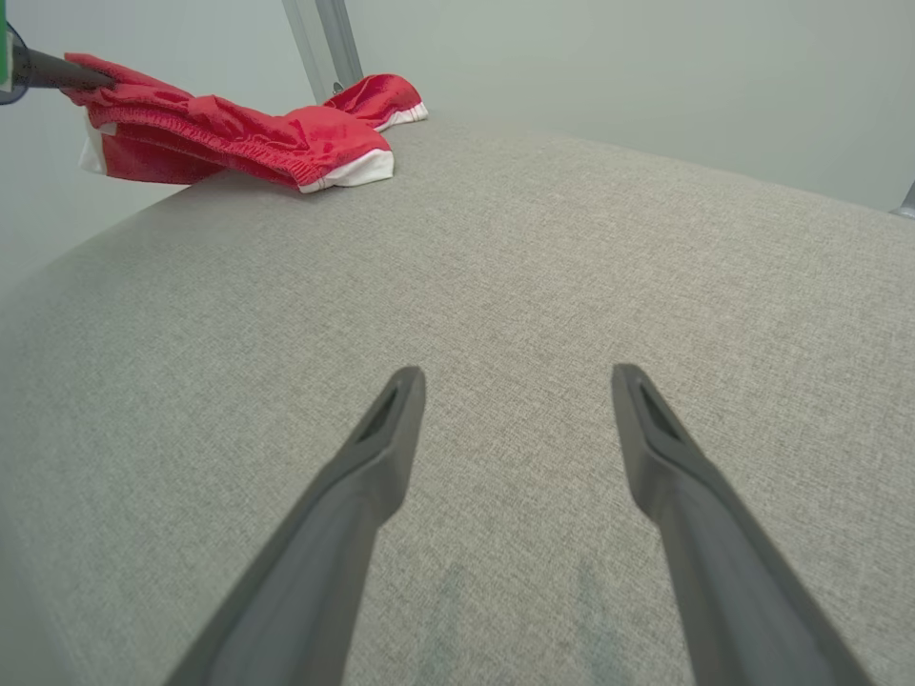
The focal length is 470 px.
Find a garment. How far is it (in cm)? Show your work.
Position in the image: (254, 133)
Edge pixels: (86, 116), (382, 136)
Apparent size = √((382 - 86)² + (136 - 116)²) = 297 px
True size ≈ 22.8 cm
Depth = focal length × true size / apparent size = 470 × 22.8 / 297 = 36.1 cm
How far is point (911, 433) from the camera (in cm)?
18.8
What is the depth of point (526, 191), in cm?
35.0
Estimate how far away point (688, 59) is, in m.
0.59
